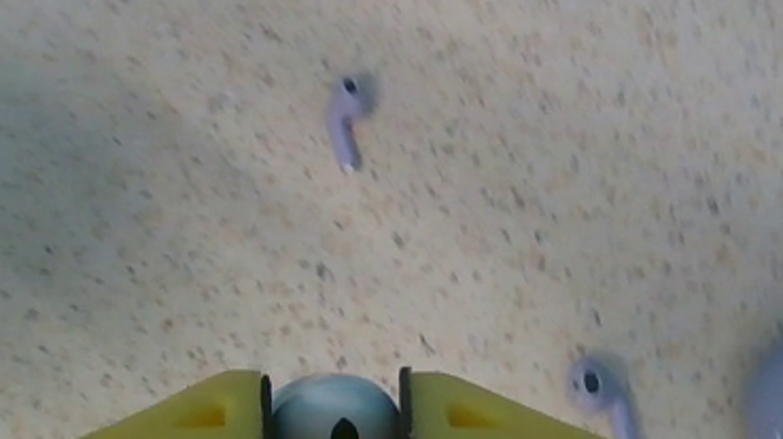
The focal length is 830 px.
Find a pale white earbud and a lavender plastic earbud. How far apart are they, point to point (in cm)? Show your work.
Pale white earbud: at (334, 423), depth ≈ 8.2 cm
Lavender plastic earbud: at (349, 104), depth ≈ 27.9 cm
Offset in the image plane ≈ 3.4 cm
Depth offset = 27.9 − 8.2 = 19.7 cm
Distance = √(offset in the image plane² + depth offset²) = √(3.4² + 19.7²) = 20.0 cm
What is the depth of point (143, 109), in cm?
30.1
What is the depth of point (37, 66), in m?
0.316
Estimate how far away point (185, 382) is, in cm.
25.5
